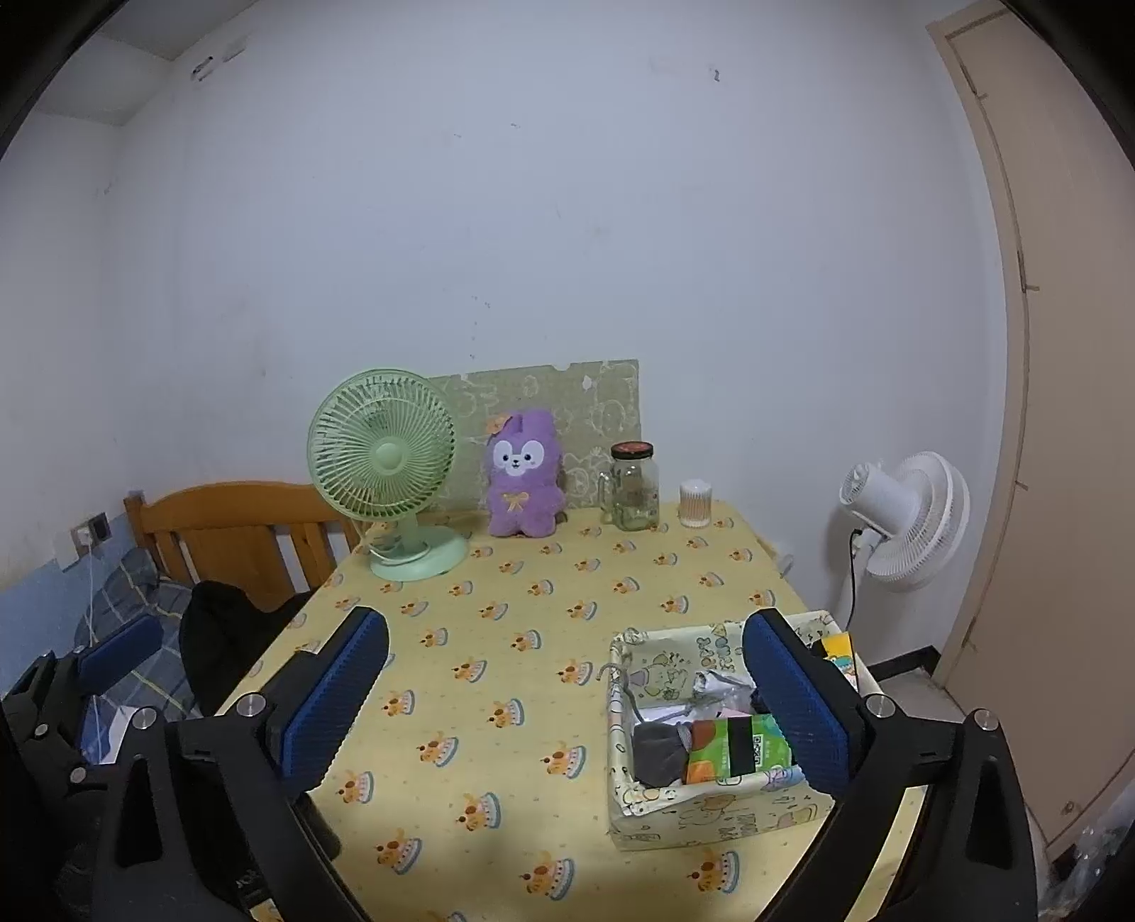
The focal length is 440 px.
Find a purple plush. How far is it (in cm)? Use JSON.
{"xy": [522, 456], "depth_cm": 75.0}
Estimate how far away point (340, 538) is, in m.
0.89
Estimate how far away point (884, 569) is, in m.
0.68
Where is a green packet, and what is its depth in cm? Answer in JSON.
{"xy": [731, 747], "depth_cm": 24.8}
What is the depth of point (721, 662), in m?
0.34
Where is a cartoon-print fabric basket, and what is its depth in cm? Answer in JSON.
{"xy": [715, 811], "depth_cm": 20.3}
